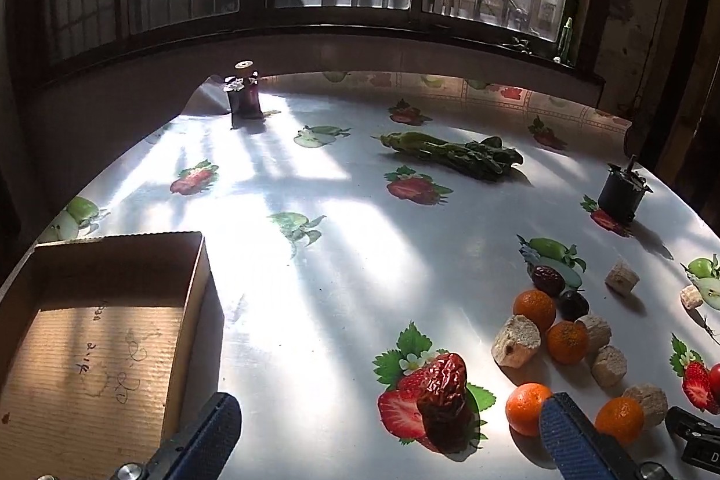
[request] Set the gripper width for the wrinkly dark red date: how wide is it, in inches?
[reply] Approx. 1.0 in
